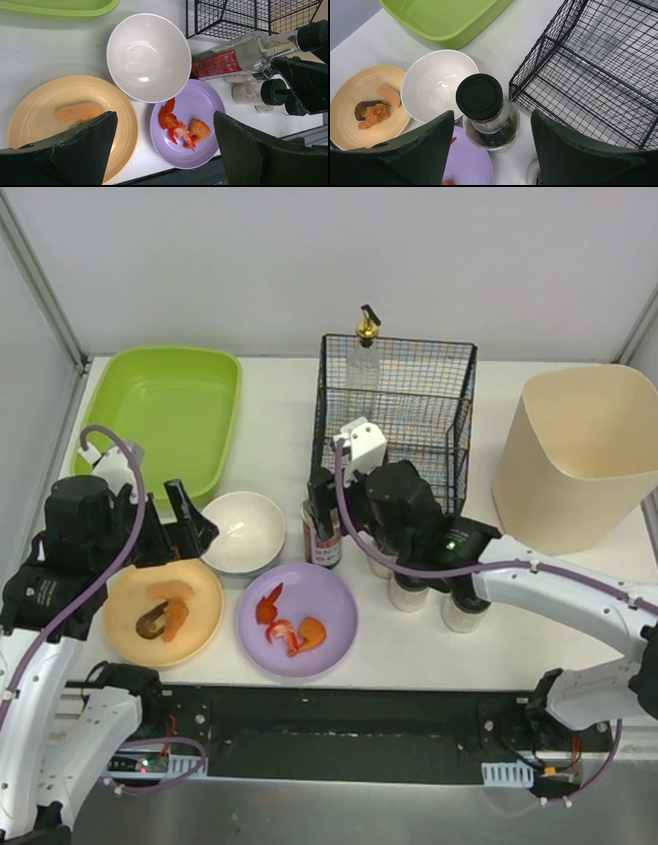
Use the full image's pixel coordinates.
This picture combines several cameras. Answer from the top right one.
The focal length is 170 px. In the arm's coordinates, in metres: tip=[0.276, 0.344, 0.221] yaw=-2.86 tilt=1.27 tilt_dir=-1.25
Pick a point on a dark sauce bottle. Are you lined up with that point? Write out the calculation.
Dark sauce bottle: pixel (484, 103)
Spot straight below the gripper: (492, 113)
Gap right in the picture: about 0.000 m
Gap up in the picture: about -0.007 m (measured parallel to the ground, though from here the point appears above the landing spot)
Picture right, in the arm's axes = (cos(yaw), sin(yaw)) = (cos(-2.86), sin(-2.86)) = (-0.961, -0.278)
Picture up, in the arm's axes = (-sin(yaw), cos(yaw)) = (0.278, -0.961)
Move = gap right * picture right + gap up * picture up = 0.000 * (-0.961, -0.278) + (-0.007) * (0.278, -0.961) = (-0.002, 0.007) m
New position = tip + move = (0.276, 0.344) + (-0.002, 0.007) = (0.274, 0.351) m
Distance to move = sqrt((-0.002)^2 + 0.007^2) = 0.007 m
Lined up (within 0.02 m)? 0.007 < 0.02, so yes
